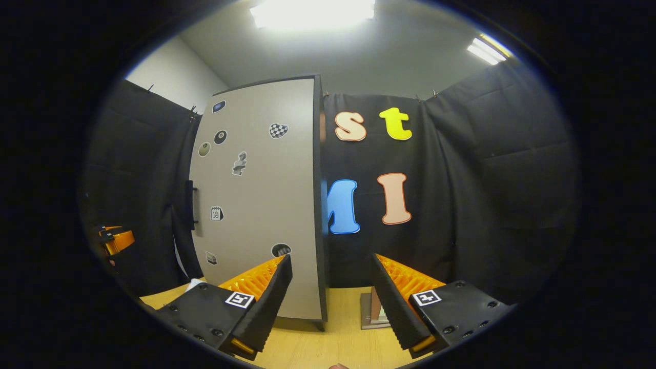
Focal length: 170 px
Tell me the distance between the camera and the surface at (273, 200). approximately 13.1 inches
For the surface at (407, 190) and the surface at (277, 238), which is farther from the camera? the surface at (407, 190)
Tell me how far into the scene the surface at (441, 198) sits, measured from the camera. approximately 28.4 inches
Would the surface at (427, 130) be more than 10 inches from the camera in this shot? yes
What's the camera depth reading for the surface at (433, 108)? approximately 31.3 inches
